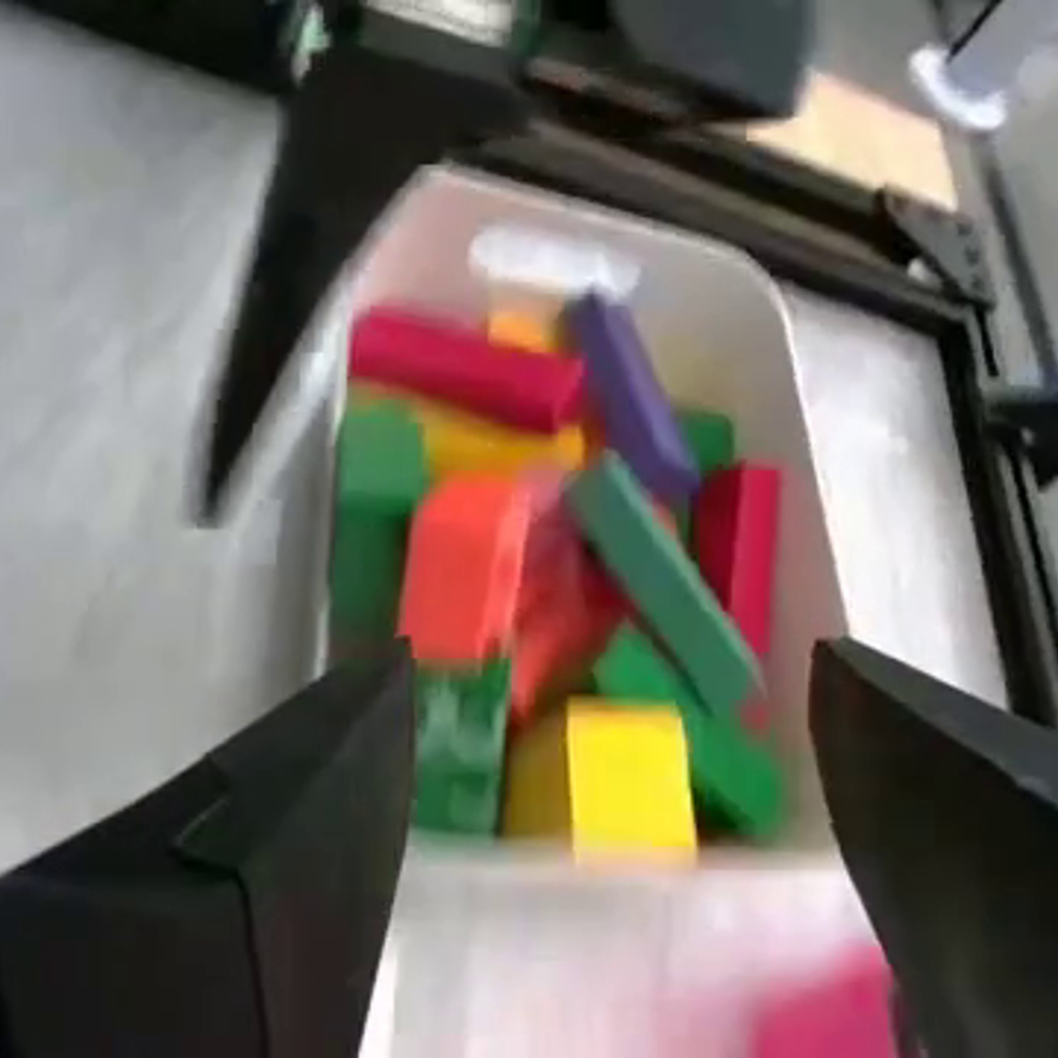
Along the image's vertical axis, the white bin at pixel column 483, row 239 is displaced from the orange bar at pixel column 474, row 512 in this direction: up.
camera-frame move from the yellow block at pixel column 601, row 794 to the white bin at pixel column 483, row 239: 28 mm left, 150 mm up and 91 mm forward
